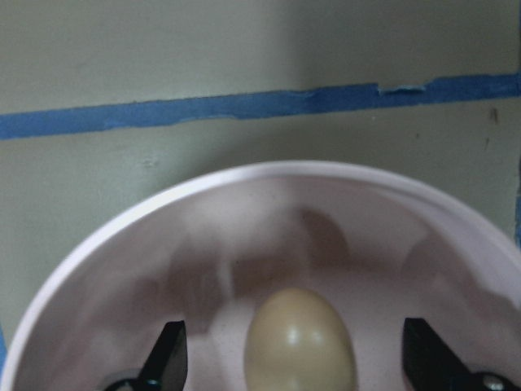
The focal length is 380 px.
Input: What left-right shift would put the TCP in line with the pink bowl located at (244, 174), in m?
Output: 0.019 m left
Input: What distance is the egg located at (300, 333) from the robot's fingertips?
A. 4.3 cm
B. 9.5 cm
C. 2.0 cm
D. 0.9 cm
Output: D. 0.9 cm
